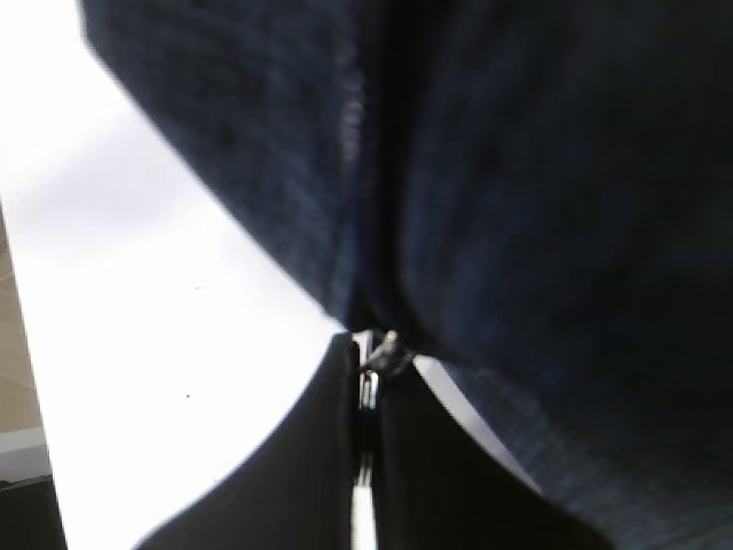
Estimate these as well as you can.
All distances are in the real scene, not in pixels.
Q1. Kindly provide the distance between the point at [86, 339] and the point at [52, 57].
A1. 14cm.

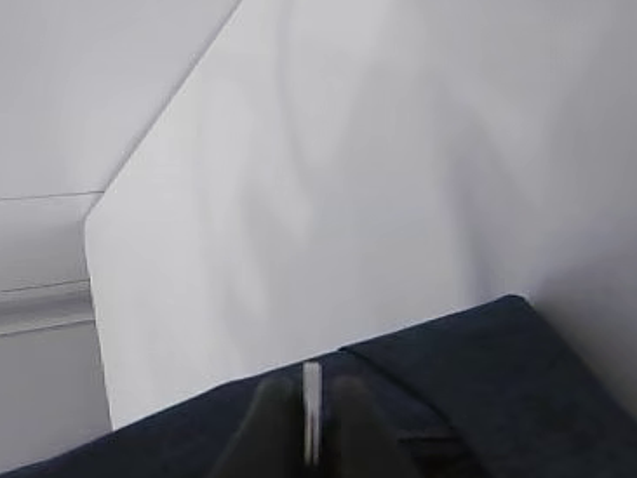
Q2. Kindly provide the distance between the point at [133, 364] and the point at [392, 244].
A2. 45cm.

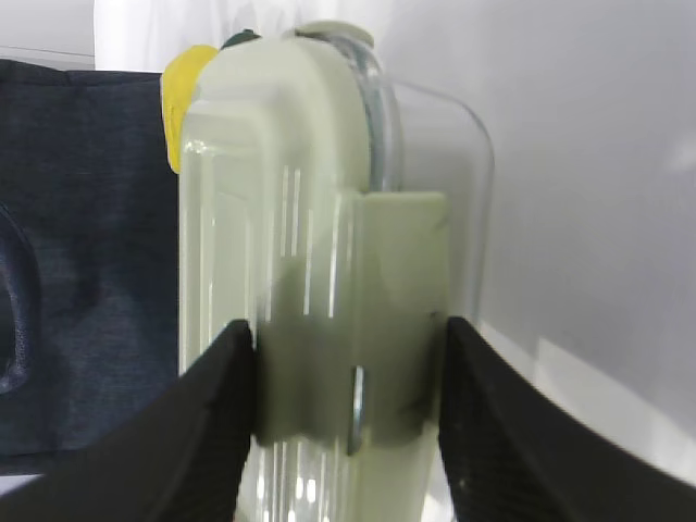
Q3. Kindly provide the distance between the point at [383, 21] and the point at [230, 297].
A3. 11cm.

